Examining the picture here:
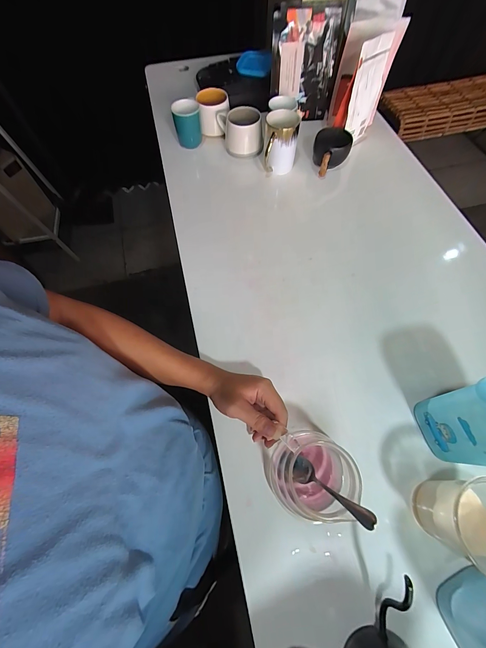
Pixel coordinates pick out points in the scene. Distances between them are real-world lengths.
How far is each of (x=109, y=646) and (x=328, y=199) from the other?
2.620 ft

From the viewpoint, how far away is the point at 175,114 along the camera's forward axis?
608mm

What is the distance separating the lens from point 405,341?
47.3cm

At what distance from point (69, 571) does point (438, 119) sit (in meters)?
2.277

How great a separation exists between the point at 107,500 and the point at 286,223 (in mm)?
718

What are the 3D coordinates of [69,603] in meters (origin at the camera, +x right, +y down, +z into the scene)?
(-0.095, 0.154, 0.152)

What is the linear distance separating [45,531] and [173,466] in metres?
0.145

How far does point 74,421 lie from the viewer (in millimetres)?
190

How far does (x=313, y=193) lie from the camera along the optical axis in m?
0.690

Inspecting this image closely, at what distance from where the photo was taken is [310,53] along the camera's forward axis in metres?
0.633

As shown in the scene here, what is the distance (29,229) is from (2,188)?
21.6cm

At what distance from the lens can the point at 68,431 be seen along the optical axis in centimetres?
18.3

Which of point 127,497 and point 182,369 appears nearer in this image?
point 127,497

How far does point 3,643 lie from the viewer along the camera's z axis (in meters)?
0.124

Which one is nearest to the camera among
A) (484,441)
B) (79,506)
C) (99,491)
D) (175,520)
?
(79,506)

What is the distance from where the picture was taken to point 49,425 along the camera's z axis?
17.2 centimetres

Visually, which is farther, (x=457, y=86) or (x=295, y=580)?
(x=457, y=86)

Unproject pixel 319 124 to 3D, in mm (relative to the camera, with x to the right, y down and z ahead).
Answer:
(206, -540, 734)

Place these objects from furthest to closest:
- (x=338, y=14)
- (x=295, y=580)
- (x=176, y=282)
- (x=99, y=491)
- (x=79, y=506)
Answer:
(x=176, y=282), (x=338, y=14), (x=295, y=580), (x=99, y=491), (x=79, y=506)

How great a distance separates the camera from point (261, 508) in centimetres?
37.2

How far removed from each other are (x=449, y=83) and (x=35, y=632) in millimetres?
2654

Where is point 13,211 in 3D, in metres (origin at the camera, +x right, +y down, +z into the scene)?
(-1.098, -0.539, 1.287)

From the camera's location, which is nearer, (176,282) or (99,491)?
(99,491)
